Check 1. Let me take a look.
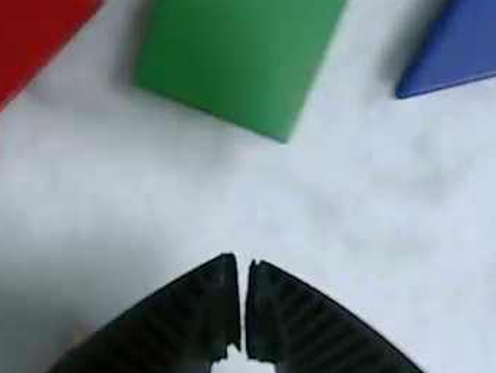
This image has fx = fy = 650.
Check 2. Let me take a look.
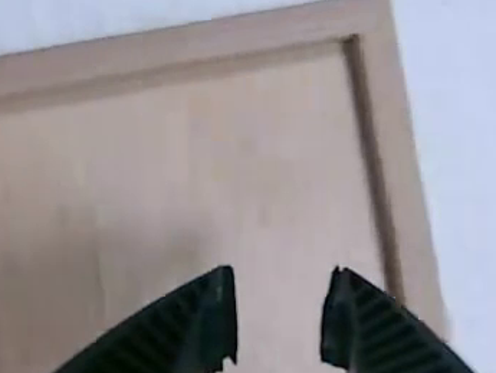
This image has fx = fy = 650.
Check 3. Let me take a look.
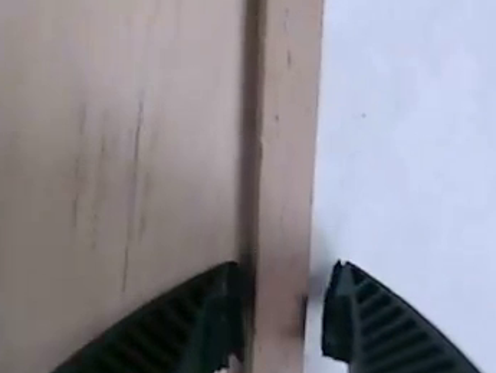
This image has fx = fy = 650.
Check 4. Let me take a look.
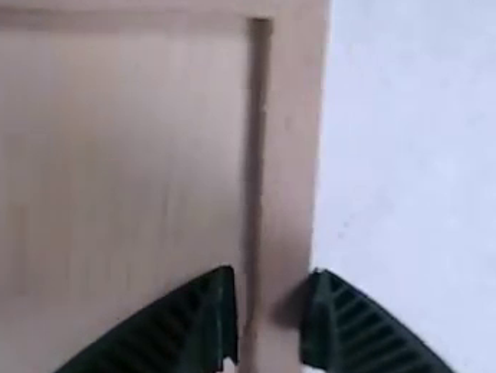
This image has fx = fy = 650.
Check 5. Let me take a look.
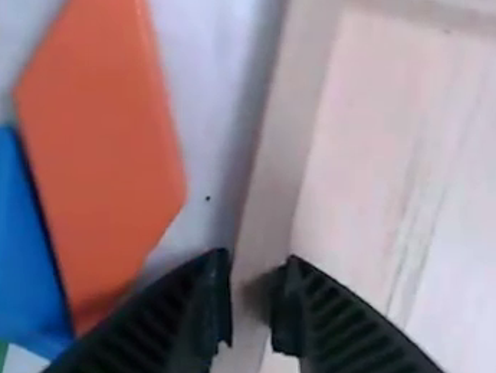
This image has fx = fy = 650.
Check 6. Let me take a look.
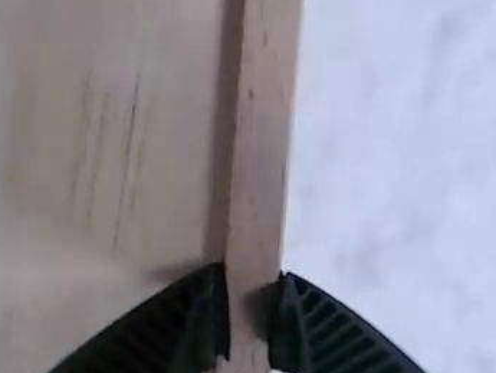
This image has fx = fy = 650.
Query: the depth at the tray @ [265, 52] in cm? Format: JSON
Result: {"answer_cm": 12.4}
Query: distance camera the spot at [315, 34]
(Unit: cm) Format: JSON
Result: {"answer_cm": 14.4}
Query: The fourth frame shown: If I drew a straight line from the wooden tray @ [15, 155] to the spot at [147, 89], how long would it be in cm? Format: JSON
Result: {"answer_cm": 3.0}
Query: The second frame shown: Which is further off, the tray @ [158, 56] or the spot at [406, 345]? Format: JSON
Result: {"answer": "tray @ [158, 56]"}
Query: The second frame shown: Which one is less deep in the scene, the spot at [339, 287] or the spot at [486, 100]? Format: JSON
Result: {"answer": "spot at [339, 287]"}
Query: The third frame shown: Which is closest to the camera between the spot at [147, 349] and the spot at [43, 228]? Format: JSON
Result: {"answer": "spot at [147, 349]"}
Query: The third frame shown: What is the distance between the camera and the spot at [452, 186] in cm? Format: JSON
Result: {"answer_cm": 14.7}
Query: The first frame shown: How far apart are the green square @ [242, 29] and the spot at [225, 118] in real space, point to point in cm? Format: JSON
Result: {"answer_cm": 2.0}
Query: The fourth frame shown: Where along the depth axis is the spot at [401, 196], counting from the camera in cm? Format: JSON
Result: {"answer_cm": 15.1}
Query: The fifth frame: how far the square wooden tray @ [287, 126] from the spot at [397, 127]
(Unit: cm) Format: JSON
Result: {"answer_cm": 2.4}
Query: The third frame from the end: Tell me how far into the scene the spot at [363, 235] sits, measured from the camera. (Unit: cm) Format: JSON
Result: {"answer_cm": 15.3}
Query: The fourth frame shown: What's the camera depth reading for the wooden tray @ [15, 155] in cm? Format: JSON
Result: {"answer_cm": 13.3}
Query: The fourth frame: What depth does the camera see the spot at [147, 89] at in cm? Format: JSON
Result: {"answer_cm": 13.0}
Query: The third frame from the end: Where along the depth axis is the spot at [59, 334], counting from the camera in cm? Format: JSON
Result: {"answer_cm": 14.4}
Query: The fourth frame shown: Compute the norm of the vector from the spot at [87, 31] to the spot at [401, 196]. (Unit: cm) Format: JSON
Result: {"answer_cm": 7.9}
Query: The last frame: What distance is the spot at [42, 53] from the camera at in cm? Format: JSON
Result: {"answer_cm": 13.2}
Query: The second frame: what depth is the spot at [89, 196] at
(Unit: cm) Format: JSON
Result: {"answer_cm": 18.8}
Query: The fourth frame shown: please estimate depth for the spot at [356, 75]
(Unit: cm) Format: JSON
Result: {"answer_cm": 14.3}
